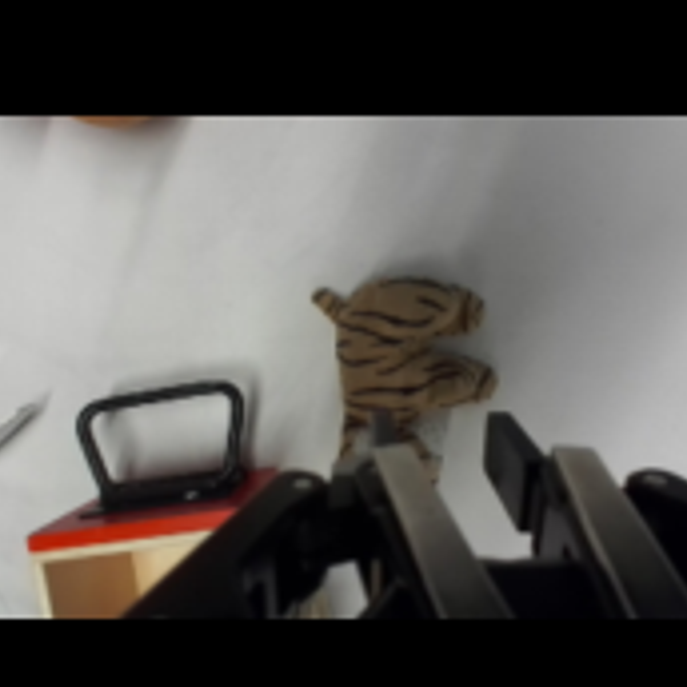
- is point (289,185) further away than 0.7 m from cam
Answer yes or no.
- No.
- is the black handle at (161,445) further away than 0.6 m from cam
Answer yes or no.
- No.
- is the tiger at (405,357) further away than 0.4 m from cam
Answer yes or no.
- No.
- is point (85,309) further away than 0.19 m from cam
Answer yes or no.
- Yes.
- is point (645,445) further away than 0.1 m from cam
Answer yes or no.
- Yes.
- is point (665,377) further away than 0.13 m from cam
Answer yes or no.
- Yes.
